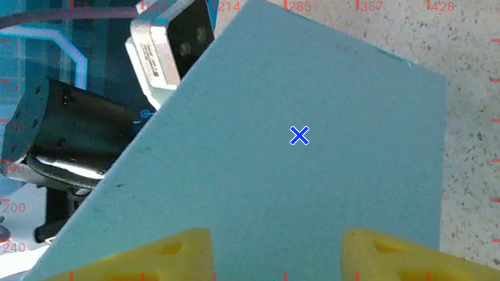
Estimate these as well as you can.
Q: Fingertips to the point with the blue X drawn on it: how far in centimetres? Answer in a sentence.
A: I'd put it at 5.8 centimeters.
